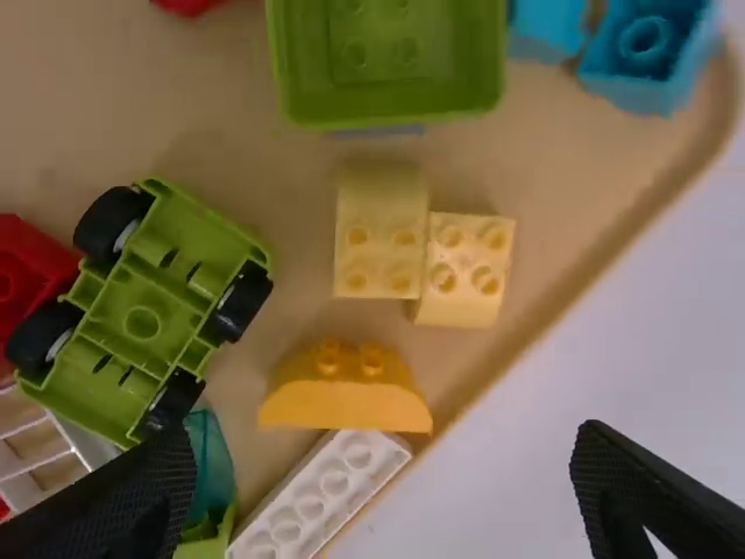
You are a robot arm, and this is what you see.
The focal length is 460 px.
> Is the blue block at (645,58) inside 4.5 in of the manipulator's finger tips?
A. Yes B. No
B
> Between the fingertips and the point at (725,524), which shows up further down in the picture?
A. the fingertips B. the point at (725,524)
B
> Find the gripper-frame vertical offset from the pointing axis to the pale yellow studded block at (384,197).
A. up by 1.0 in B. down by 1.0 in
A
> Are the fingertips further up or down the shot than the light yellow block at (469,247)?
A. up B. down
B
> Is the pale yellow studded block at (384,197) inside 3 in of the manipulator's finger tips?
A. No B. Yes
A
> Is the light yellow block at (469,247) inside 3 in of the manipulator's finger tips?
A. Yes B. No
B
